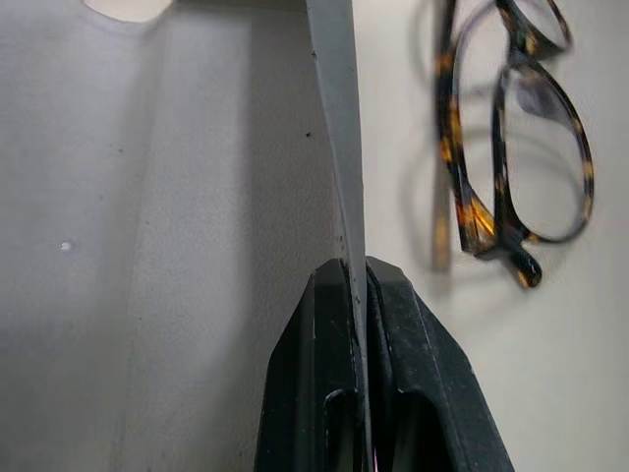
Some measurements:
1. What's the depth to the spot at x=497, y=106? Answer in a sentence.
It's roughly 141 millimetres from the lens.
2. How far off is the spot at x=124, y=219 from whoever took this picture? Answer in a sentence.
The spot at x=124, y=219 sits about 109 millimetres away.
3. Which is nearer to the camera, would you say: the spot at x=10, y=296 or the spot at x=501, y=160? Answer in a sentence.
That would be the spot at x=10, y=296.
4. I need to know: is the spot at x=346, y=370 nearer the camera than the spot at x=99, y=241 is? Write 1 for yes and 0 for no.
1
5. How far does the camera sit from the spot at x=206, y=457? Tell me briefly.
About 87 millimetres.
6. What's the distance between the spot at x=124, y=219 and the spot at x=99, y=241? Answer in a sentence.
I'd say 9 millimetres.
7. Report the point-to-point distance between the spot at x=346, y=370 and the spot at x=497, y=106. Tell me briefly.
Looks like 122 millimetres.
